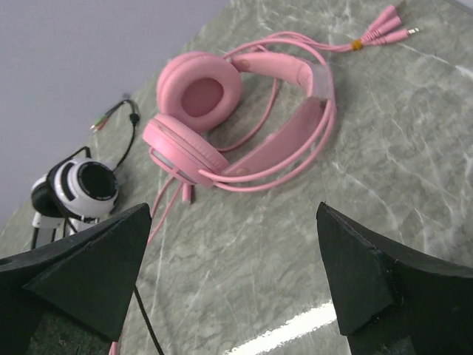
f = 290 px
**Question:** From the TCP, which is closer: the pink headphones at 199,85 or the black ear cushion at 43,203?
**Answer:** The pink headphones.

